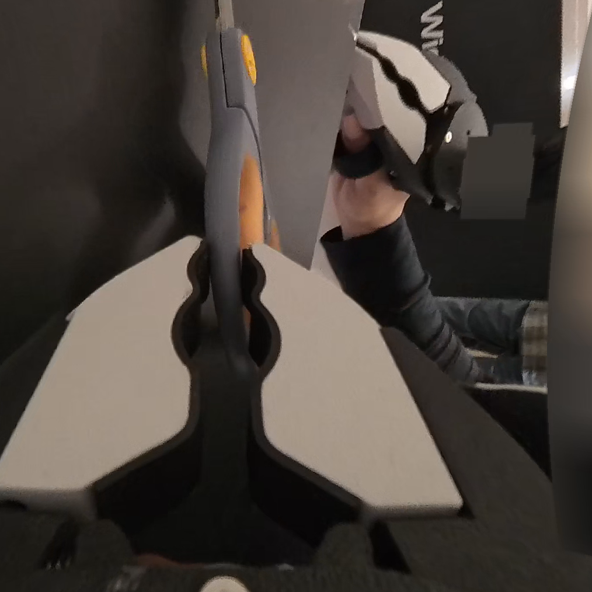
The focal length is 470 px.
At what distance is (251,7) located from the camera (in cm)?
19.8

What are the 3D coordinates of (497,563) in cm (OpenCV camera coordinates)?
(2.3, 3.2, 6.2)

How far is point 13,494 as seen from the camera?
0.058 m

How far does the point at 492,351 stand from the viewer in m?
1.436

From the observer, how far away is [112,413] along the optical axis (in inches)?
2.81

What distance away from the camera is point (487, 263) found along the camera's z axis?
61.8cm

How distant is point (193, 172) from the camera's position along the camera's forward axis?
0.573 feet

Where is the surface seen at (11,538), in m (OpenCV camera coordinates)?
(-0.036, 0.030, 0.054)

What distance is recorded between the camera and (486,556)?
6.3 centimetres

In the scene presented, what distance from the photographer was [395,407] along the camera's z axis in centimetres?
8.1

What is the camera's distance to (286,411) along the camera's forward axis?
0.253ft

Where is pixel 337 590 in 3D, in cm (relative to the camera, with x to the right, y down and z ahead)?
(0.4, 3.2, 5.3)
